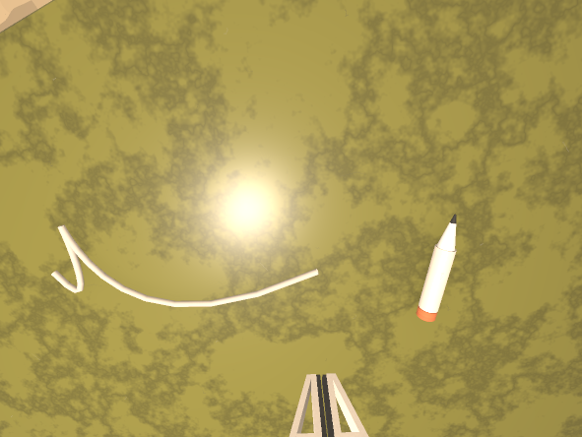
depth at pixel [236, 430]:
385 millimetres
the marker at [437, 274] z distance from camera:
292 millimetres
larger camera distance pixel [488, 277] or pixel [355, 48]:
pixel [488, 277]
viewer distance to pixel [505, 93]:
259 millimetres
farther one between pixel [189, 434] and pixel [556, 52]:
pixel [189, 434]
lens-to-pixel [114, 149] distance:
286 millimetres
